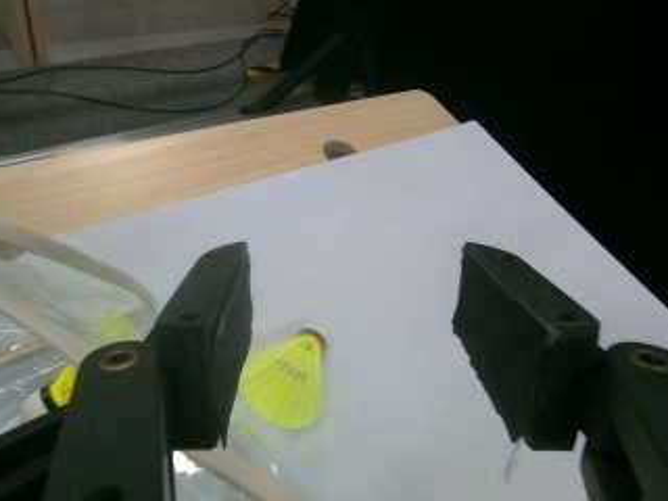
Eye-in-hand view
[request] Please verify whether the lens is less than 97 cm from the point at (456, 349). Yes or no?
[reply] Yes.
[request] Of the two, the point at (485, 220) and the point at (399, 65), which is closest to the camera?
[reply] The point at (485, 220).
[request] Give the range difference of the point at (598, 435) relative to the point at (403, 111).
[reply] -61.0 cm.
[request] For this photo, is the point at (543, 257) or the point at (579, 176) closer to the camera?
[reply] The point at (543, 257).
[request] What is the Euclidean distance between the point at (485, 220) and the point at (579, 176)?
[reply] 56.5 cm.
